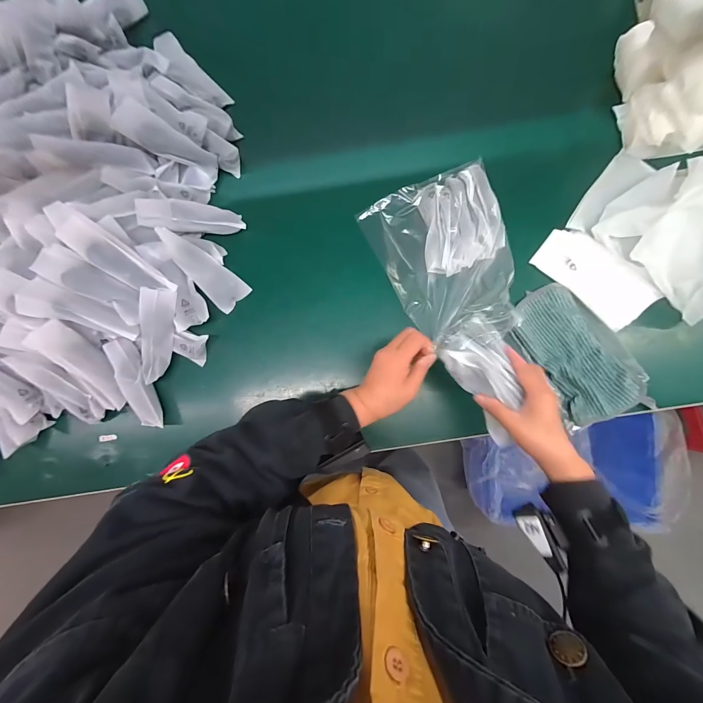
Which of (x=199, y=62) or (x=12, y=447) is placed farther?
(x=199, y=62)

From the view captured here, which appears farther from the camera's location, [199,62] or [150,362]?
[199,62]

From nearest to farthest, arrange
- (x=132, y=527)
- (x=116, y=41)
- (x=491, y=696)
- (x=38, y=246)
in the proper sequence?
(x=491, y=696), (x=132, y=527), (x=38, y=246), (x=116, y=41)

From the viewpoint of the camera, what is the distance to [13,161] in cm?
47.6

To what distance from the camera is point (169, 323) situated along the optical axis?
50.3cm

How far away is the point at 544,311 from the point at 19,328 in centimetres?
80.0

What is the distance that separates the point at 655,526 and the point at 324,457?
1.19 meters

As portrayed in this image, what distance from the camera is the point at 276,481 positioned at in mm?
333

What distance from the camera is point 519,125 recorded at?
568 millimetres

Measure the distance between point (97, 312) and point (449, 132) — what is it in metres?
0.68

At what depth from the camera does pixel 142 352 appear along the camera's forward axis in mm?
503

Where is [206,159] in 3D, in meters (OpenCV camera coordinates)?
(-0.249, -0.328, 0.544)

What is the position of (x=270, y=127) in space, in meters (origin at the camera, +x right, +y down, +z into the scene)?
(-0.148, -0.410, 0.584)

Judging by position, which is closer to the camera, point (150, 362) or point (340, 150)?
point (150, 362)

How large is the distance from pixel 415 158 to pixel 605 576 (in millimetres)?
681

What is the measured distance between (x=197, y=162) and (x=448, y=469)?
3.939 feet

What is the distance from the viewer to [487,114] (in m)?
0.58

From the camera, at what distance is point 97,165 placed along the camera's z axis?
476 mm

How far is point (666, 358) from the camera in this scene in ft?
1.75

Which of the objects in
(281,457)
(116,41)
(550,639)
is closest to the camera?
(550,639)

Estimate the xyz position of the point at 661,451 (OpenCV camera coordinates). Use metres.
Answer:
(0.973, 0.315, 1.000)

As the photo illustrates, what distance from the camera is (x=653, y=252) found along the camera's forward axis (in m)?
0.48

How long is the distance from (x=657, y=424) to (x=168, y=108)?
149.6cm
